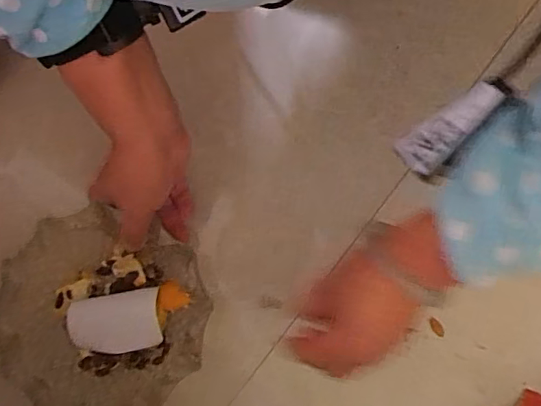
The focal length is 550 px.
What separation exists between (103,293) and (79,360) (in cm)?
5.8

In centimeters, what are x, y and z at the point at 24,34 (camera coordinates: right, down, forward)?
(-14.2, -9.7, 31.5)

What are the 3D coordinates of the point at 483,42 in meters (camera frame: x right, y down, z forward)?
(0.200, -0.151, 0.516)

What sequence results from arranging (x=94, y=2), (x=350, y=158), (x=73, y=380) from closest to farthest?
(x=94, y=2) → (x=73, y=380) → (x=350, y=158)

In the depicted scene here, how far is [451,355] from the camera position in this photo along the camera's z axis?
46.8 centimetres

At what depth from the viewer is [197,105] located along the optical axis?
49.3 cm

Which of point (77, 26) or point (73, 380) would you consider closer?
point (77, 26)

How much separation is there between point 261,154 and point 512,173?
266 millimetres

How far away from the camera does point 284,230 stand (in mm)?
486

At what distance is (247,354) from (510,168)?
0.924ft

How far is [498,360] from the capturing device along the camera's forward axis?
464 mm

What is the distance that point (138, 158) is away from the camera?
1.279ft

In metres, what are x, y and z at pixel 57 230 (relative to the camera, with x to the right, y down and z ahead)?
(-0.177, 0.023, 0.456)

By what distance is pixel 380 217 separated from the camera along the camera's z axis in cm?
48.6

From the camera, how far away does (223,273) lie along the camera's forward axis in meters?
0.469

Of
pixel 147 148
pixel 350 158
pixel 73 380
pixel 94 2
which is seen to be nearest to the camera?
pixel 94 2

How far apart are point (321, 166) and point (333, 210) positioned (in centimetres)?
4.1

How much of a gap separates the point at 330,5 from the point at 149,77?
0.750 feet

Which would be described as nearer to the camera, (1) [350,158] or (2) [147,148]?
(2) [147,148]

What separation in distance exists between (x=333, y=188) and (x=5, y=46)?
0.326m

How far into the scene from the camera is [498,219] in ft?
0.897

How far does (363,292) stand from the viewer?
13.36 inches

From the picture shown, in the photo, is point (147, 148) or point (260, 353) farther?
point (260, 353)
